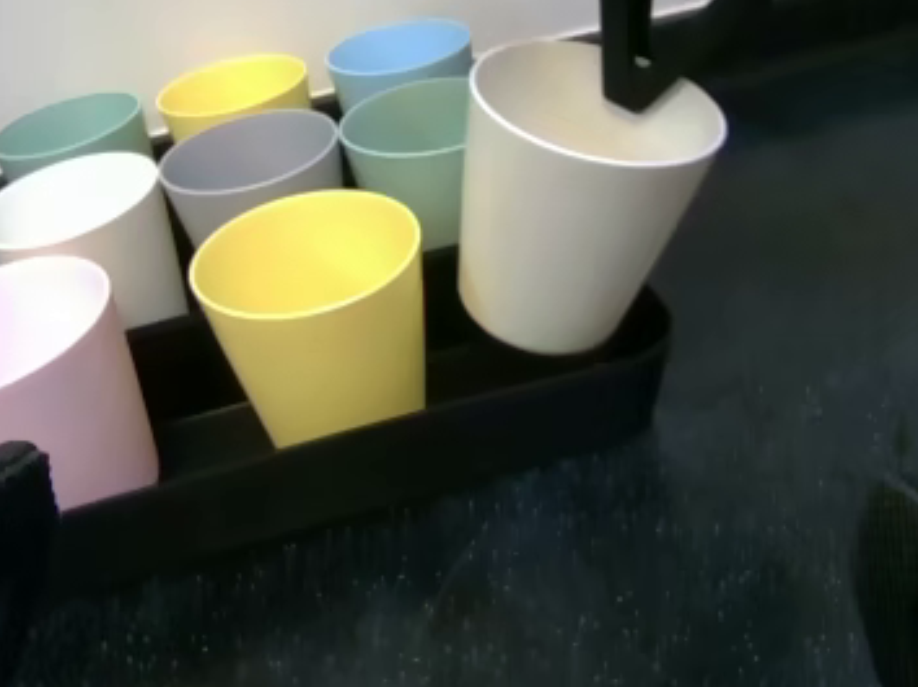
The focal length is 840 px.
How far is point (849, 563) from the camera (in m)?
0.245
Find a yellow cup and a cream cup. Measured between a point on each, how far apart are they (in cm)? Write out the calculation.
Yellow cup: pixel (312, 312), depth ~ 24.3 cm
Cream cup: pixel (564, 226), depth ~ 24.0 cm
Difference across the image ~ 7.6 cm
Depth difference = 24.3 - 24.0 = 0.3 cm
Distance = sqrt(difference across the image**2 + depth difference**2) = sqrt(7.6**2 + 0.3**2) = 7.6 cm
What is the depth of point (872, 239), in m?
0.377
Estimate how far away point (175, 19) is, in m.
0.464
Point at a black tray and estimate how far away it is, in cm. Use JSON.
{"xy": [374, 462], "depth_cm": 27.8}
